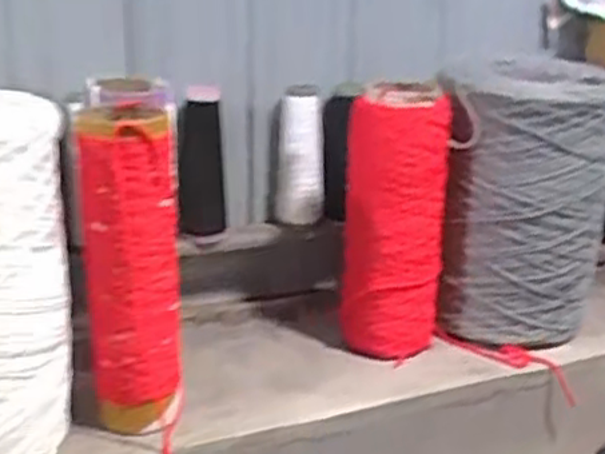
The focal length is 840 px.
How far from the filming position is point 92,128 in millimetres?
692

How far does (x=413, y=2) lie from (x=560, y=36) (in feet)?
0.680

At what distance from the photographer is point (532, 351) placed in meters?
0.931

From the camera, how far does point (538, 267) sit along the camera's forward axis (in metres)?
0.898

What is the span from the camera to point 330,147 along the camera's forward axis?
3.278 feet

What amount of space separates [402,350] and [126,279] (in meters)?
0.333

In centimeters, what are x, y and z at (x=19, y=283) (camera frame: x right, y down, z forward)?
(-21.9, 4.4, 66.0)

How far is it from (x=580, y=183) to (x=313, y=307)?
35.8 cm

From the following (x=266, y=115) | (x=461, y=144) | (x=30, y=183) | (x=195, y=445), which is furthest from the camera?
(x=266, y=115)

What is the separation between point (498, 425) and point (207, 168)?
1.393 ft

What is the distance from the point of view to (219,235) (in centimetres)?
97.5

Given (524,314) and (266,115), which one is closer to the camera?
(524,314)

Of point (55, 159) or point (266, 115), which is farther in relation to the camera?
point (266, 115)

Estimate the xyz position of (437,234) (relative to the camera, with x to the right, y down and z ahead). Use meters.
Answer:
(0.144, 0.008, 0.890)

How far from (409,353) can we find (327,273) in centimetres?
18.1

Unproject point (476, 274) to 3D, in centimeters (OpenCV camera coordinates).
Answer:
(19.3, 5.3, 92.3)

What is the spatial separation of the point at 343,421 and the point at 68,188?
34.6cm

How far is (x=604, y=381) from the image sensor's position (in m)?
0.953

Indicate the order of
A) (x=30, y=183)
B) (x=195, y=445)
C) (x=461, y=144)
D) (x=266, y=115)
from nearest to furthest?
(x=30, y=183) < (x=195, y=445) < (x=461, y=144) < (x=266, y=115)

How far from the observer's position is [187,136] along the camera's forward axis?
32.80 inches

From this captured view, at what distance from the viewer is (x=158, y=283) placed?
741 mm

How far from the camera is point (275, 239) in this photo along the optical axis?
1.003 metres
